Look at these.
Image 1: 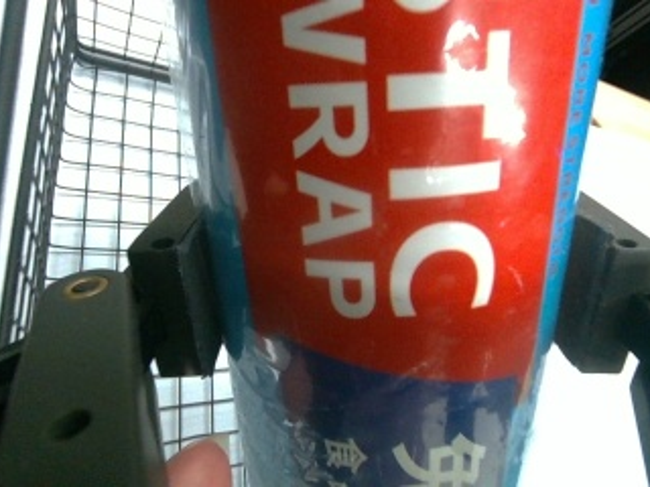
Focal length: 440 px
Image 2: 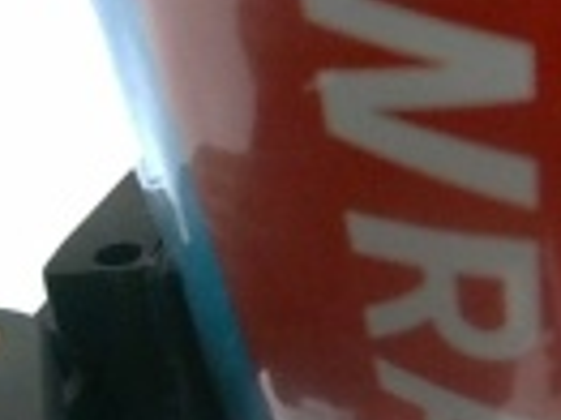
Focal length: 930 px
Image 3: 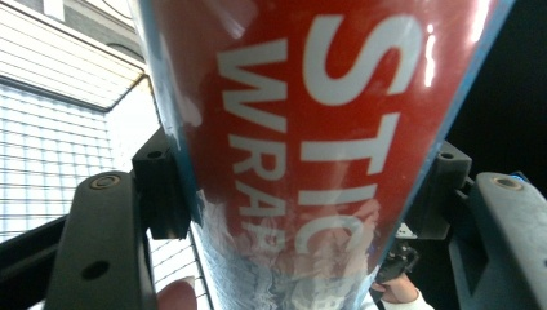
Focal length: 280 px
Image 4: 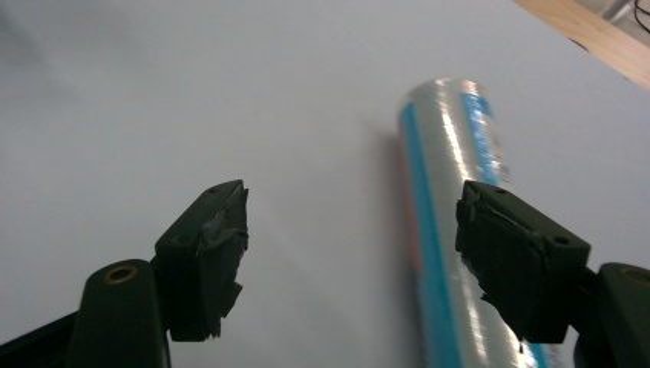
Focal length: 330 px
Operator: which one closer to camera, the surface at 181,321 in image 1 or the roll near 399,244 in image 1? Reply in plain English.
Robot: I'd say the roll near 399,244 in image 1.
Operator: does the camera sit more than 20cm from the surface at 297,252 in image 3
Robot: No
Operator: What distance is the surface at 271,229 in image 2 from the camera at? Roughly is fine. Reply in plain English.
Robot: The depth is 7cm.
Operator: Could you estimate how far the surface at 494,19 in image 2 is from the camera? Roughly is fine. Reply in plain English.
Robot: Somewhere near 5cm.
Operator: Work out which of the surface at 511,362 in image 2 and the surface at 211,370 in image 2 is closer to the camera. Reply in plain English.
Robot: That would be the surface at 511,362 in image 2.
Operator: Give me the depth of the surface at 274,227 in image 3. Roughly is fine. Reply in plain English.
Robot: Around 7cm.
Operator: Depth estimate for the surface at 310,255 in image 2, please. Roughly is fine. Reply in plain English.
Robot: 6cm, roughly.
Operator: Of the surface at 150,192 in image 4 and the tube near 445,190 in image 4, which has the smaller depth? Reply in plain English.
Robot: The tube near 445,190 in image 4 is closer.
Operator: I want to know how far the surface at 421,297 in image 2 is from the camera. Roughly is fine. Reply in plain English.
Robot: The surface at 421,297 in image 2 sits about 6cm away.
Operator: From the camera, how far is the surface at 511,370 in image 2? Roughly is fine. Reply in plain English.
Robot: Its depth is about 6cm.
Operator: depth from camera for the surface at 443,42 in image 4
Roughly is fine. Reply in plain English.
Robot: Depth: 30cm.
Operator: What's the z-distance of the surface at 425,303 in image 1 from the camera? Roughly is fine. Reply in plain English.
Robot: Roughly 6cm from the viewpoint.
